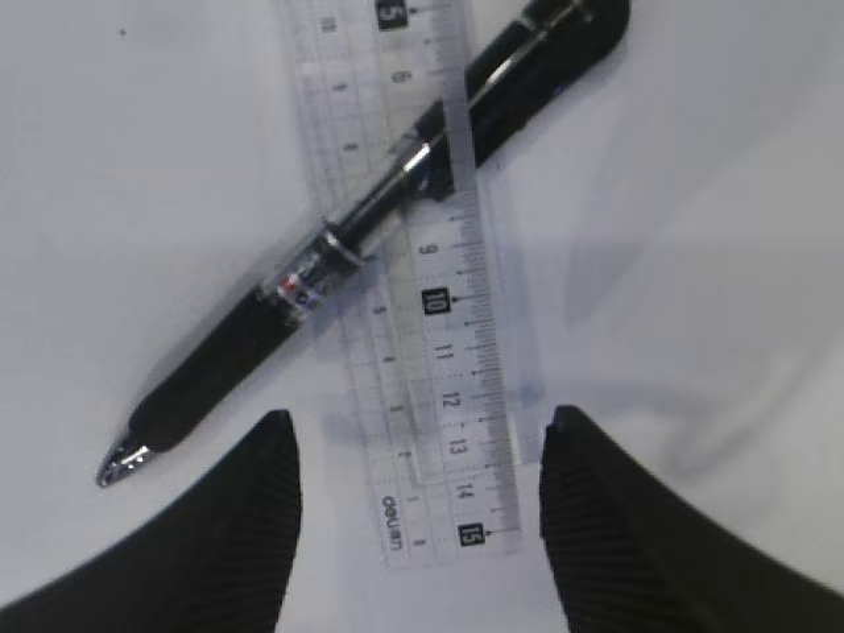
**Question:** Which side of the pen at [558, 38] would I tap, left or right as seen in the image, to move it closer to the ruler at [376, 60]?
**Answer:** Right

**Question:** Someone meant to say 'the left one' of the ruler at [376, 60] and the pen at [558, 38], as the camera sees them, but said 'the right one' by mistake. Which did they intend, the ruler at [376, 60] or the pen at [558, 38]?
**Answer:** The ruler

